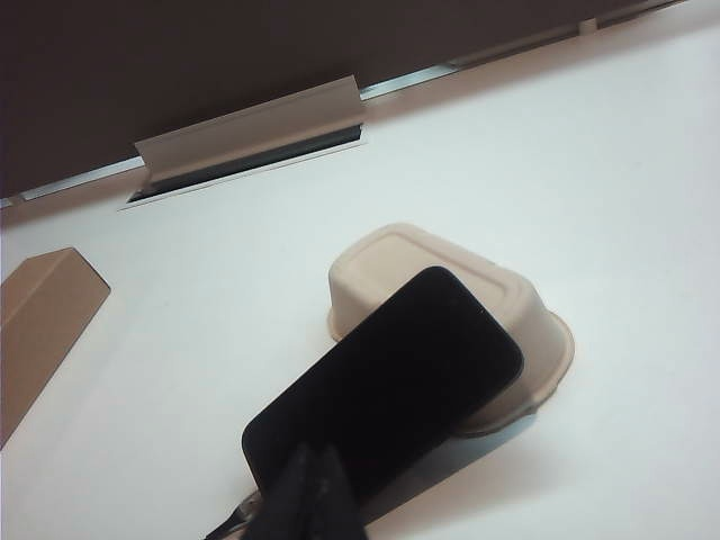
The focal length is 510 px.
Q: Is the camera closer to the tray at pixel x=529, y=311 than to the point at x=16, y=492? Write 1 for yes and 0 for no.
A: 1
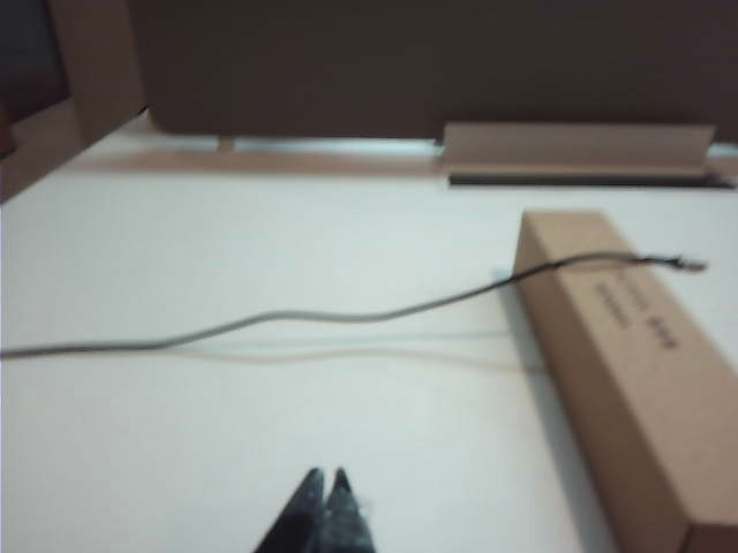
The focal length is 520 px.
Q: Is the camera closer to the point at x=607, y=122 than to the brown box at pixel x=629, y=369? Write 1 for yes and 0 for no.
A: 0
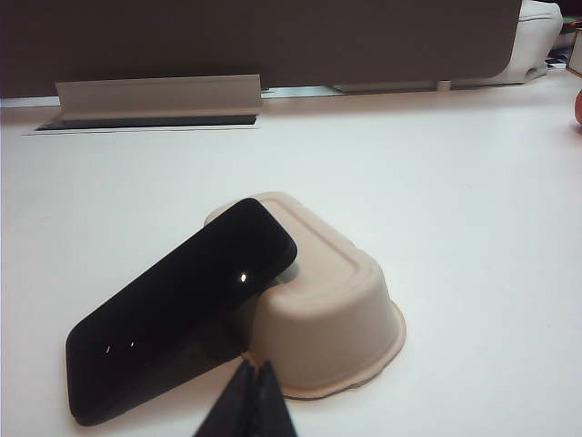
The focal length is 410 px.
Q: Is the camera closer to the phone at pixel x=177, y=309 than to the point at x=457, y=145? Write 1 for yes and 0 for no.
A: 1
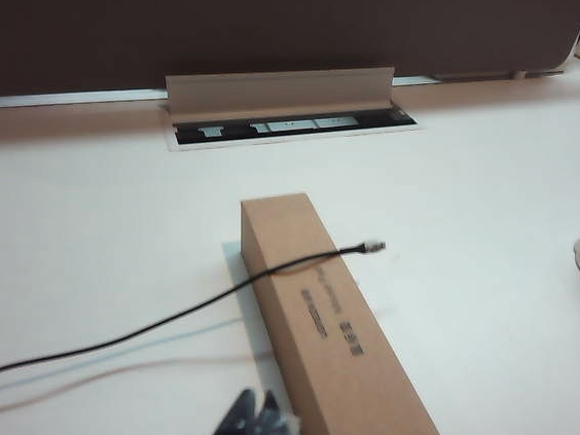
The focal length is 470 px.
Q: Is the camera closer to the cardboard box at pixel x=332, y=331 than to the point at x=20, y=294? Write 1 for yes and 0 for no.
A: 1
